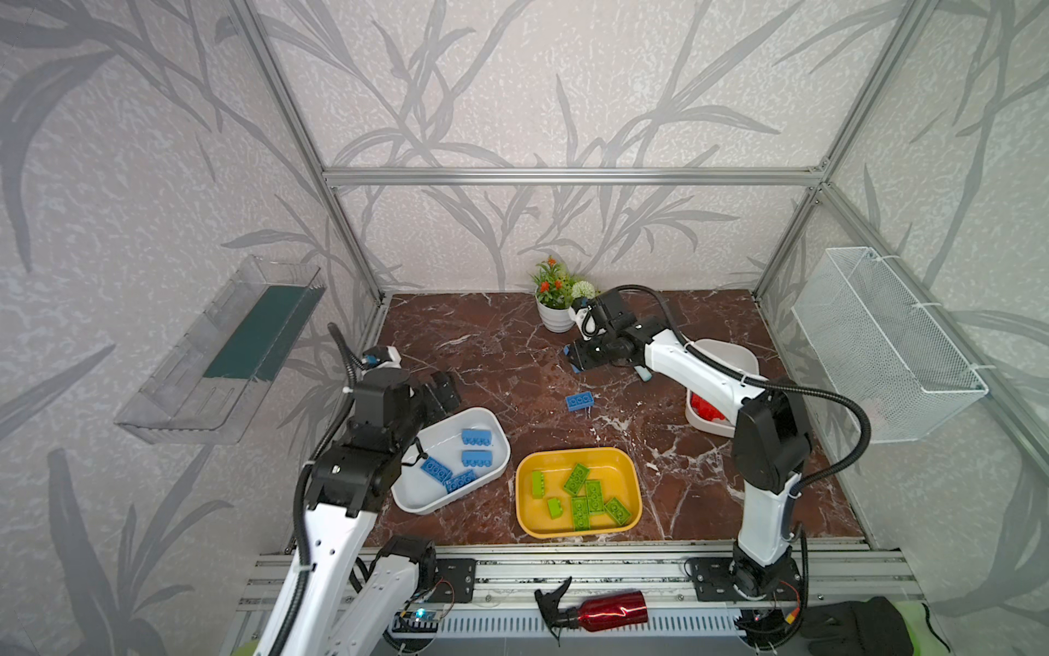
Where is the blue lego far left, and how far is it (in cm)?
(451, 481), 85.7 cm
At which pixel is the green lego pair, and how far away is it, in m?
(593, 502), 0.821 m
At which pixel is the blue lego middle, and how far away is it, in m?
(471, 436), 0.907 m
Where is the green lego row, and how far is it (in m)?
(555, 509), 0.806 m
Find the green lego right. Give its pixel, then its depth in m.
(575, 482), 0.845 m
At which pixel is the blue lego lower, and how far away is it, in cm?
(471, 456), 91.6 cm
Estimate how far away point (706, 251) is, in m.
1.168
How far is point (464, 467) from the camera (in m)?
0.883
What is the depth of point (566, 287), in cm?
103.0
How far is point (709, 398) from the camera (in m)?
0.564
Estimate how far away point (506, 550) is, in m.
0.801
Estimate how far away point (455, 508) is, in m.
0.841
